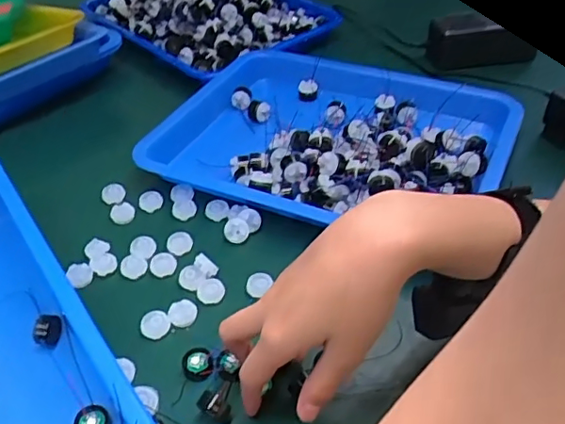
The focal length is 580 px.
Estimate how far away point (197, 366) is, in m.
0.40
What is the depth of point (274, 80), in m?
0.56
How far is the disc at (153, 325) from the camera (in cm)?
42.8
